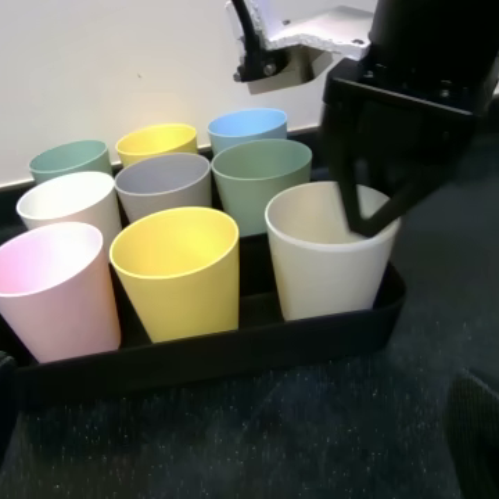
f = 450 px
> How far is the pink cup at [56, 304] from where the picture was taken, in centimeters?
about 24.9 centimeters
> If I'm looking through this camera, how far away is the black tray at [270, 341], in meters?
about 0.262 meters
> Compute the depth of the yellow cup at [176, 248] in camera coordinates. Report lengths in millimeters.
about 294 millimeters
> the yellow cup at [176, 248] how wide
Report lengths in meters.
about 0.065 meters
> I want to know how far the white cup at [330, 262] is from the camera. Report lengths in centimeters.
about 24.1 centimeters
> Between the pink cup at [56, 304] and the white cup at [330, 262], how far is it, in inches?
about 6.0 inches
